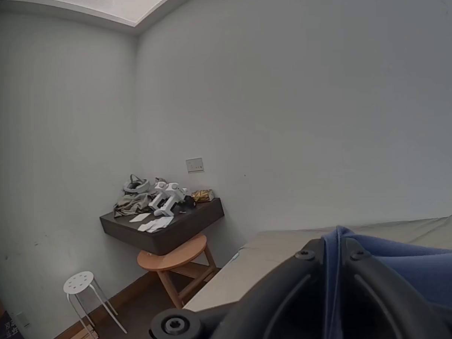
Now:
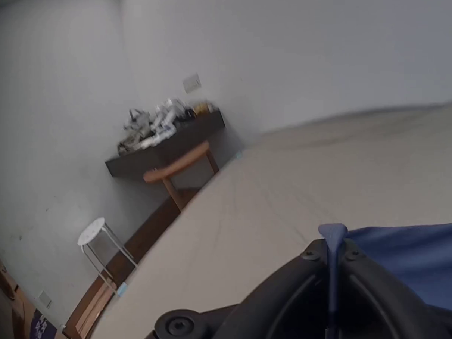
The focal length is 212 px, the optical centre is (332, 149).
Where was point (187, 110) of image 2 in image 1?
[187, 197]
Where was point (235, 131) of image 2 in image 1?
[234, 224]
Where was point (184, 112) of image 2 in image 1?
[184, 199]
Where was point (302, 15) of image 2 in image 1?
[311, 121]
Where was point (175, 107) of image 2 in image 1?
[175, 193]
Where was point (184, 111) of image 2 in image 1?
[184, 198]
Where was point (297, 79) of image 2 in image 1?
[301, 186]
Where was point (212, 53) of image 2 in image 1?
[217, 141]
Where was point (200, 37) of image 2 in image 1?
[207, 121]
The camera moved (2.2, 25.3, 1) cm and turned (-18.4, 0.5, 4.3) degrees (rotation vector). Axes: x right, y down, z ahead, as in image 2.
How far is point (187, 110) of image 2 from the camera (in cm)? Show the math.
In image 1: (187, 197)
Lens distortion: too large to triangulate
Depth by eye ~ 112.5 cm
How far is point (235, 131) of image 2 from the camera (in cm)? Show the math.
In image 1: (234, 224)
Lens distortion: too large to triangulate
Depth by eye ~ 142.0 cm
